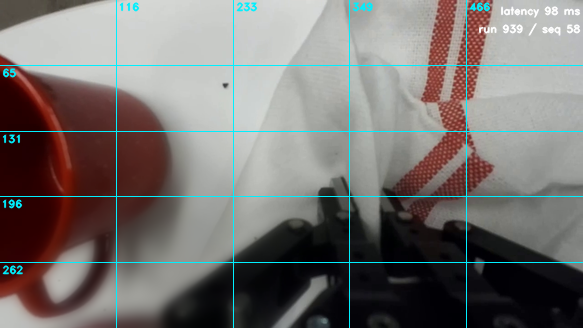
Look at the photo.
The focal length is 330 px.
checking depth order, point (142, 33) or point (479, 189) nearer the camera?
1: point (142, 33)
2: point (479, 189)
2
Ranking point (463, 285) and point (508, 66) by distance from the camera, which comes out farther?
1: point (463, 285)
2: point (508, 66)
2
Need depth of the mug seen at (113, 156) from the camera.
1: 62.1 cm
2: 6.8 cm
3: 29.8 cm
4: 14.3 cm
4
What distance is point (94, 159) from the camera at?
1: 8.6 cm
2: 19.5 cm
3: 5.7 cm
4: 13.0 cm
4
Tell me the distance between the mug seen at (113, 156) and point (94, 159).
1.3 cm
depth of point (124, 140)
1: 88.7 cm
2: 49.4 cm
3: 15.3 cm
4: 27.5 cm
3
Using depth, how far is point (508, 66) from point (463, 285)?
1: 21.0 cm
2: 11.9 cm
2
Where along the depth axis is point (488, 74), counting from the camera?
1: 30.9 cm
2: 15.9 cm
2
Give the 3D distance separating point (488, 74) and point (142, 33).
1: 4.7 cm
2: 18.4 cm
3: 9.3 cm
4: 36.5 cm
2
